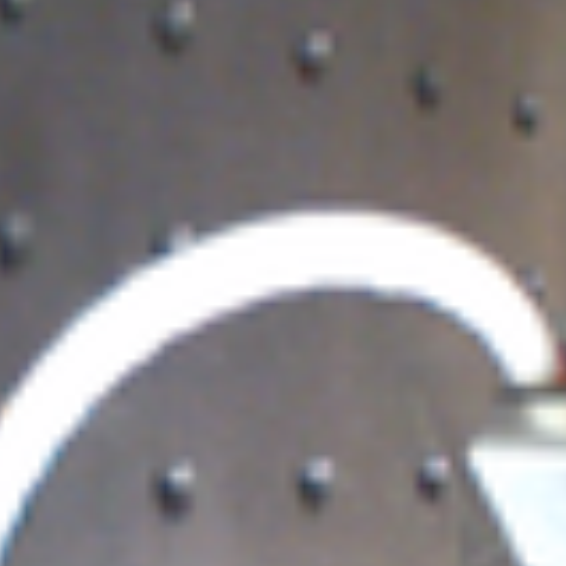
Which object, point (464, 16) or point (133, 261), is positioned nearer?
point (133, 261)

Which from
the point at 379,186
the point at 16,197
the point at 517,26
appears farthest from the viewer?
the point at 517,26

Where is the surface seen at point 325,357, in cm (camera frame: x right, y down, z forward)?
(0.7, 0.9, 17.7)

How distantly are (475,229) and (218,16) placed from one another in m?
0.057

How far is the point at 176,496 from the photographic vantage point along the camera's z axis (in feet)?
0.523

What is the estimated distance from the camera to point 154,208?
0.161 m

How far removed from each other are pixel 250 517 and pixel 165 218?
0.117 feet

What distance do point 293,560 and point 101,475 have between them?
0.112ft

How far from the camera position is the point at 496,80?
20.6cm

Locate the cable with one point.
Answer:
(101,368)

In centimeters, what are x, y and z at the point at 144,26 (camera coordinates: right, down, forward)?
(-2.0, -2.8, 16.2)

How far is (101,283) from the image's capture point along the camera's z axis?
155mm

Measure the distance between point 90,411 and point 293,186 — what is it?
0.142ft

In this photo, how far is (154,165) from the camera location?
16.2 cm

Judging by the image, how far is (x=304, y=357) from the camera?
0.573ft

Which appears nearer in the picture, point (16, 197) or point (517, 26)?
point (16, 197)

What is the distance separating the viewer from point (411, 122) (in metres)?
0.192

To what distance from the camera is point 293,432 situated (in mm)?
173
